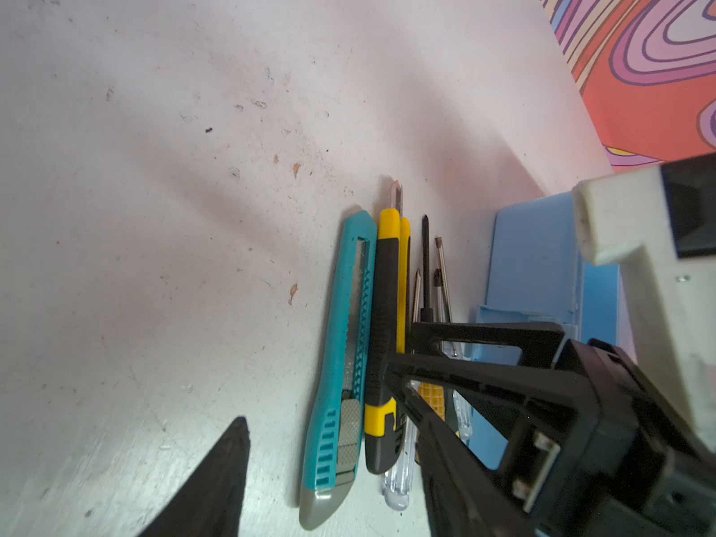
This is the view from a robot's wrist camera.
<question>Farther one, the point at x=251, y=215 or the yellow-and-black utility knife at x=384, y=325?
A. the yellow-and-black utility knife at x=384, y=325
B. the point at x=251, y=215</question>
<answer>A</answer>
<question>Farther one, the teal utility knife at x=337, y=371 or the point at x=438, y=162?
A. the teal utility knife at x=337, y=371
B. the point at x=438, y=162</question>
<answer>B</answer>
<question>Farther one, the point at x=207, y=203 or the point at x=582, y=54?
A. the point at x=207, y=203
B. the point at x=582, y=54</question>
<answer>B</answer>
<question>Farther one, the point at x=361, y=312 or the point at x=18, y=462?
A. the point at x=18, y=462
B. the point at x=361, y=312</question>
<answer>B</answer>
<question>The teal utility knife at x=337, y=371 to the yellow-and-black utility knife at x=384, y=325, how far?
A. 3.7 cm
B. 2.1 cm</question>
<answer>A</answer>
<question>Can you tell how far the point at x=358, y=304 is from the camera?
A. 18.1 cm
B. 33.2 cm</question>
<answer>A</answer>
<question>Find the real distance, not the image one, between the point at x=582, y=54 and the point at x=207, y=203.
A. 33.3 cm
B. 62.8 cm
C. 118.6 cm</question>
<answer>B</answer>
